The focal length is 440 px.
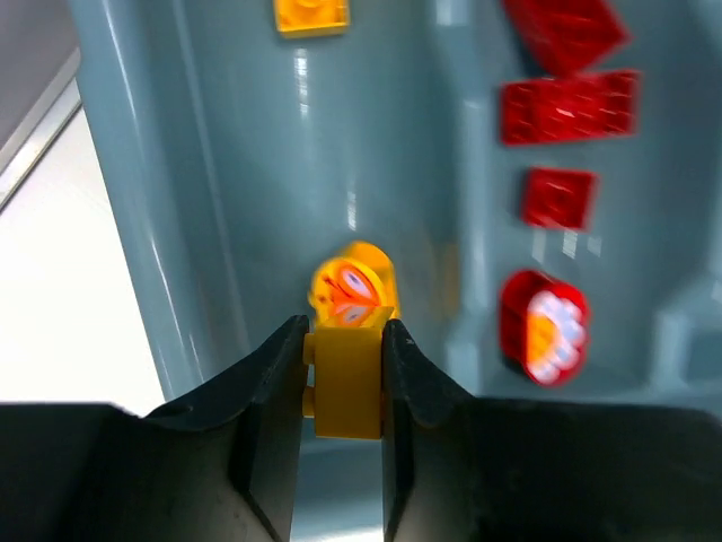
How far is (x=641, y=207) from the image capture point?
0.792 feet

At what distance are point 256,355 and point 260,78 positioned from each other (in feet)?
0.527

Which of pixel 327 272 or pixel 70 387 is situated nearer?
pixel 327 272

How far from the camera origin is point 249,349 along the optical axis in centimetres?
22.7

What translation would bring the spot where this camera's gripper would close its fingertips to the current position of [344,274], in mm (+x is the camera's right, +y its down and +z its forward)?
(-1, -18, 79)

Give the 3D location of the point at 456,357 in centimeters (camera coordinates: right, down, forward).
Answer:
(5.2, 4.2, 23.2)

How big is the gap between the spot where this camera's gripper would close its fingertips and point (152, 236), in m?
0.078

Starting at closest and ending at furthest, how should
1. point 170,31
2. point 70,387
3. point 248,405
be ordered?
point 248,405, point 170,31, point 70,387

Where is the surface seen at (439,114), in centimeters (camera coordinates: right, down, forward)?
(3.7, -7.3, 19.7)

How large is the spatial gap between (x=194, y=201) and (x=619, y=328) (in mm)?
249

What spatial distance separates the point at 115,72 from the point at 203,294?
8.5cm

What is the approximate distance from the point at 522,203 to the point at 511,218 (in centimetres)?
1.1

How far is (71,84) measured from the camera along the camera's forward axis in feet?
0.752

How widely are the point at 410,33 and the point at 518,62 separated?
0.196 feet

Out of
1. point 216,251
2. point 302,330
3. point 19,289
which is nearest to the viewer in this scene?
point 302,330

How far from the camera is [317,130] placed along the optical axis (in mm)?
232

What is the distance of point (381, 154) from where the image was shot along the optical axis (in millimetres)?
237

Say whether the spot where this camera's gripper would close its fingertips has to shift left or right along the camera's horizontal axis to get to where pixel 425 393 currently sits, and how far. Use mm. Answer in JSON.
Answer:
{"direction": "right", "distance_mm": 19}

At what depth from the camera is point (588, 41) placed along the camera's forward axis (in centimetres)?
21.2

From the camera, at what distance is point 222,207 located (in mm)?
206

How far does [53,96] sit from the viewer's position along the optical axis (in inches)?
9.02

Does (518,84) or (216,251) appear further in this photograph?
(518,84)

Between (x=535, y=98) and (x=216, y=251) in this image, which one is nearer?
(x=216, y=251)

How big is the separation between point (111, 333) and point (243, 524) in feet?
0.763

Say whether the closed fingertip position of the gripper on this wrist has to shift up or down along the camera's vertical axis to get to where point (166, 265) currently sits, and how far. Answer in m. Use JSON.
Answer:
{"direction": "up", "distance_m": 0.021}

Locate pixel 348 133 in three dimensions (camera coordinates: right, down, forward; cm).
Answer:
(-0.5, -7.6, 23.4)

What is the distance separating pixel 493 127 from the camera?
9.25 inches
